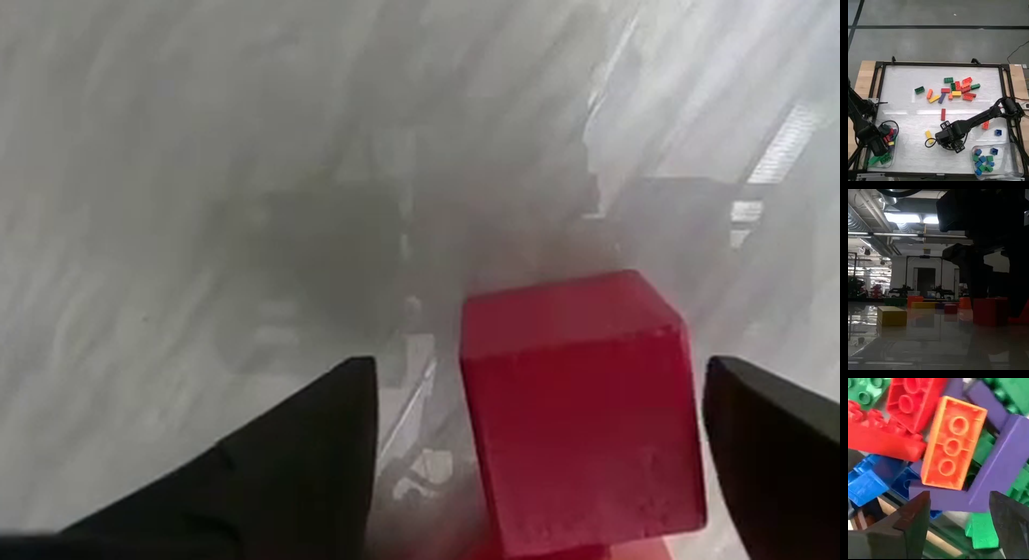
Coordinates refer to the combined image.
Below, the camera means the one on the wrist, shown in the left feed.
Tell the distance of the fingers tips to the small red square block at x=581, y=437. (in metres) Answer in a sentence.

Measured from the fingertips, the small red square block at x=581, y=437 is 0.018 m away.

